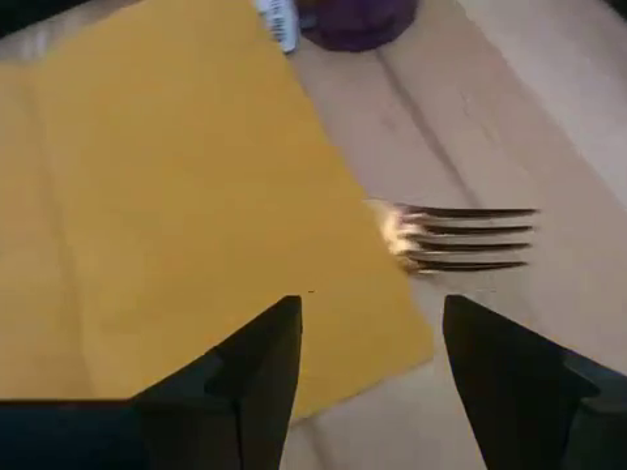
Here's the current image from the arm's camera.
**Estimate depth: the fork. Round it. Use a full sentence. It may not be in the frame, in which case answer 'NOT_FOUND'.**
From the viewpoint of this photo, the fork is 0.15m away.

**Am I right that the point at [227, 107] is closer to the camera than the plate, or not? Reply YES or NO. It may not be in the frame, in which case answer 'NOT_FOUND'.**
NOT_FOUND

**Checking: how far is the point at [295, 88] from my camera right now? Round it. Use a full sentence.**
From the viewpoint of this photo, the point at [295, 88] is 0.20m away.

